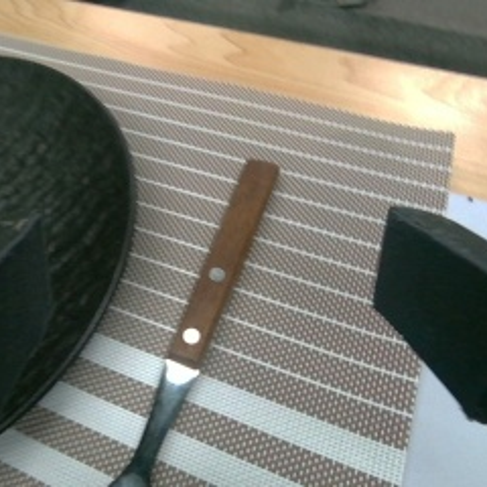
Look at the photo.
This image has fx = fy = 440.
* **closer to camera (the handle located at 232,240 vs the striped placemat):** The striped placemat.
* **width of the handle located at 232,240:** 0.015 metres.
